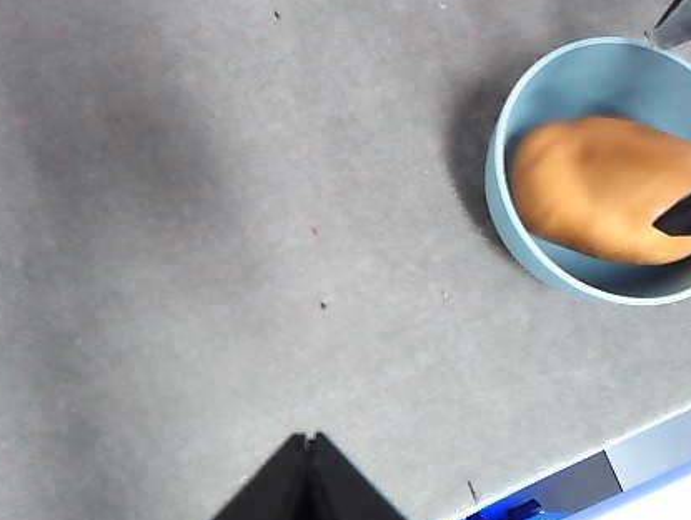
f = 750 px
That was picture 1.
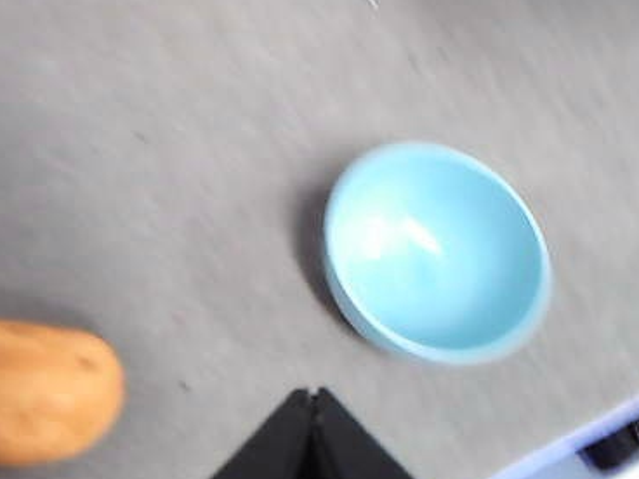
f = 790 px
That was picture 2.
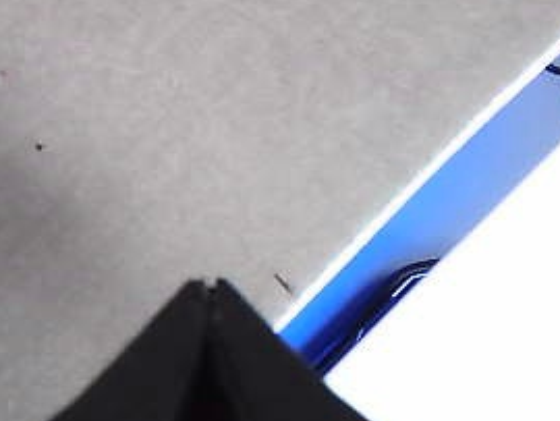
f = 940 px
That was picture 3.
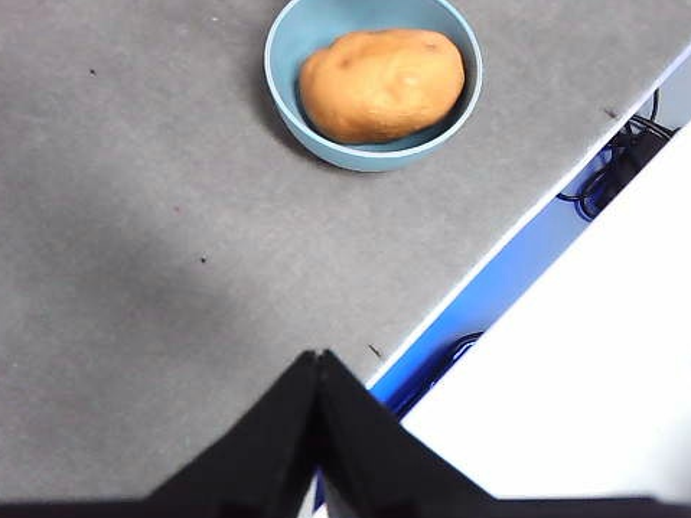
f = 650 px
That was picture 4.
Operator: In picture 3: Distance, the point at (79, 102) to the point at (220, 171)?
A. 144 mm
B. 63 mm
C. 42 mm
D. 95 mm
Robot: B
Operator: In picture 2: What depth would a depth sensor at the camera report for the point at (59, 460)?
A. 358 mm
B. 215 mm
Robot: A
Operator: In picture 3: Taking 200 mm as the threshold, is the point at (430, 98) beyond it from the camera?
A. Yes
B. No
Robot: A
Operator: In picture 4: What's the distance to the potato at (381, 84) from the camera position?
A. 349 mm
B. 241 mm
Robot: A
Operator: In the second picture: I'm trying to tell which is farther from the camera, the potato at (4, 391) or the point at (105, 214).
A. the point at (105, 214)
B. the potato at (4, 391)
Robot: A
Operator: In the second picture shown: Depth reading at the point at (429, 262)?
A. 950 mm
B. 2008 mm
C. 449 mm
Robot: C
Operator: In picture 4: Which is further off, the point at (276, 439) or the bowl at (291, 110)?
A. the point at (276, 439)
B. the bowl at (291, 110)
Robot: B
